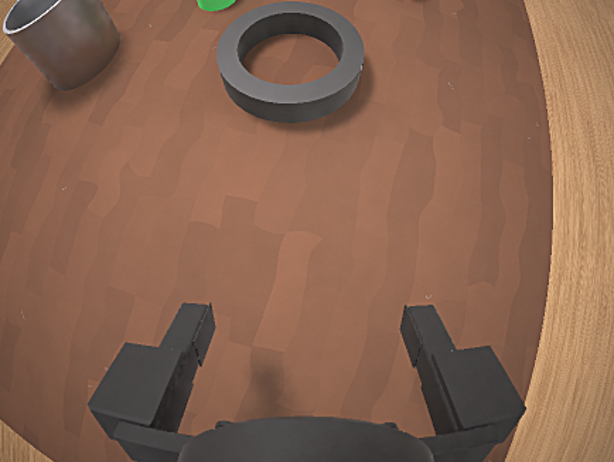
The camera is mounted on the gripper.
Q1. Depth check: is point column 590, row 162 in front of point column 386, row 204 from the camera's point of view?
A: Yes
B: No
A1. B

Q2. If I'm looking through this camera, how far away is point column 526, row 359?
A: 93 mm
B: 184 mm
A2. B

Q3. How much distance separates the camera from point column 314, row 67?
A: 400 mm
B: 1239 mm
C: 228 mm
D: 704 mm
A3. C

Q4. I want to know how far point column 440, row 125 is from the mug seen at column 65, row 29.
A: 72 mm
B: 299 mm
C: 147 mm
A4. B

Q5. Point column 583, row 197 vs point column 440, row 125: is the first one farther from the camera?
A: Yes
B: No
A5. A

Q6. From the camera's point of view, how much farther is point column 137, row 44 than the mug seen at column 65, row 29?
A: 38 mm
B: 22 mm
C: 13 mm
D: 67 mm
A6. D

